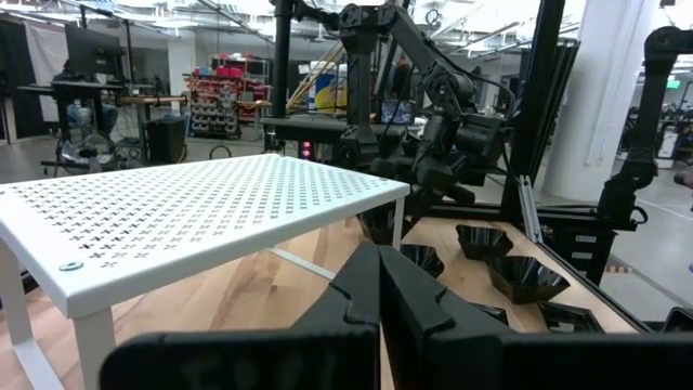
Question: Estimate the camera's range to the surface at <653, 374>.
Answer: 4 centimeters

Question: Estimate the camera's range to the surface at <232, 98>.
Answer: 391 centimeters

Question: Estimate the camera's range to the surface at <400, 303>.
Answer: 8 centimeters

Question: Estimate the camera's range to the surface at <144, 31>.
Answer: 397 centimeters

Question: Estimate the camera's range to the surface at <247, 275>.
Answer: 47 centimeters

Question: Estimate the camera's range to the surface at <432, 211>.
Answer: 77 centimeters

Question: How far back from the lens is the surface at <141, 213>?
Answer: 25 centimeters

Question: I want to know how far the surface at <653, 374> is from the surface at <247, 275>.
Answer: 47 centimeters

